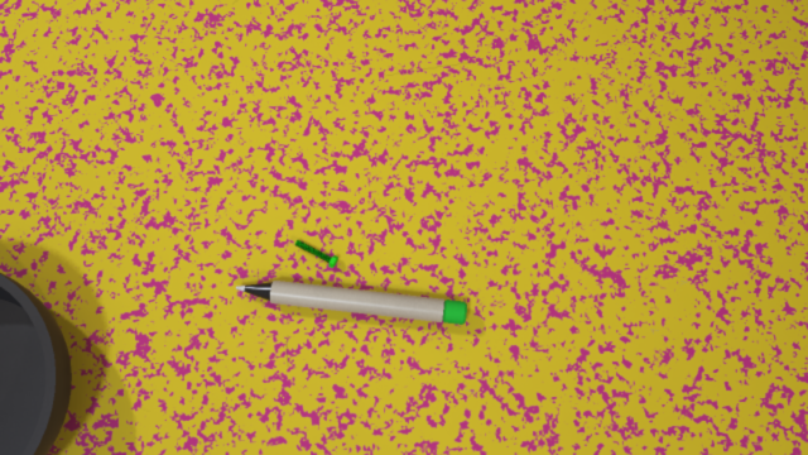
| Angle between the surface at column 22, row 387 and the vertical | 90 degrees |
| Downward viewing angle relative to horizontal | 77 degrees |
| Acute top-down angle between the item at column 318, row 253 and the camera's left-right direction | 28 degrees |
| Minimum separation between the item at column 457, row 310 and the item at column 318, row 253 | 8 mm |
